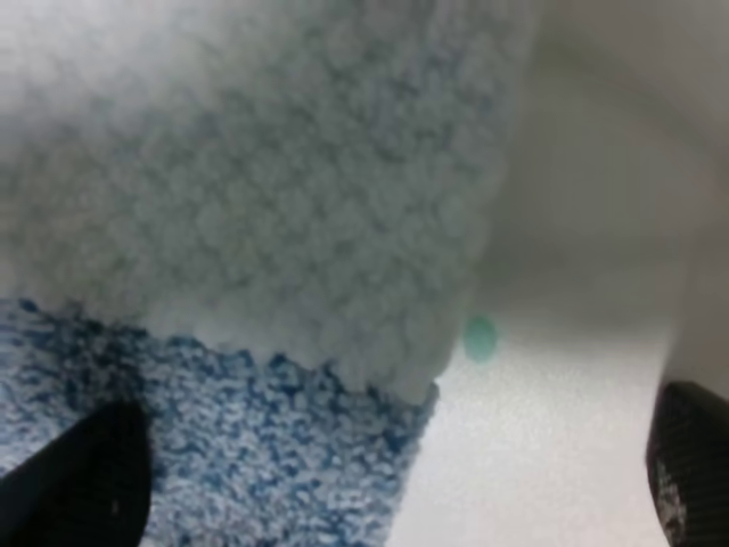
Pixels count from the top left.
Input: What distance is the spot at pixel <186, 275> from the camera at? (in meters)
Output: 0.111 m
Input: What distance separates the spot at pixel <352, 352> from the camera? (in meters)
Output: 0.113 m
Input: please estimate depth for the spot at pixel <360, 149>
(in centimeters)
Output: 10.0 cm
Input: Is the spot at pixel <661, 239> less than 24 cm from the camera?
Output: Yes
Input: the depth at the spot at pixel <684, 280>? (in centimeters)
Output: 10.3 cm
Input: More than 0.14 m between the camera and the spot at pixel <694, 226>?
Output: No
